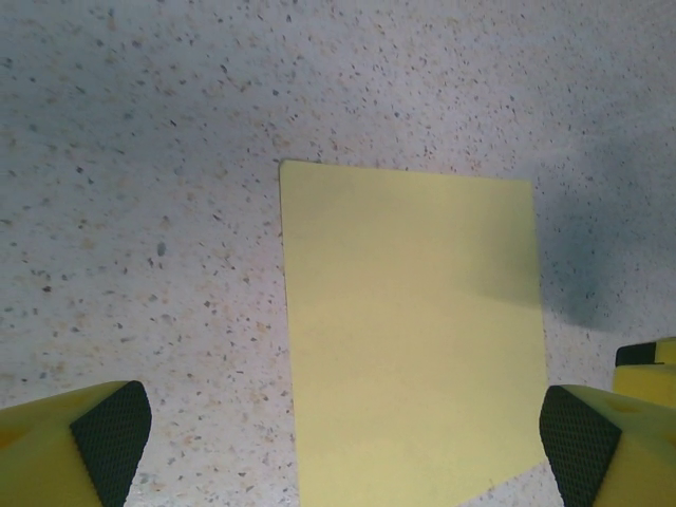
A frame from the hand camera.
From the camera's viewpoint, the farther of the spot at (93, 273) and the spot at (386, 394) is the spot at (386, 394).
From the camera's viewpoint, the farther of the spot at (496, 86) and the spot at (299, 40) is the spot at (496, 86).
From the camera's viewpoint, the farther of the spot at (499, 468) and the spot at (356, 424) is the spot at (499, 468).
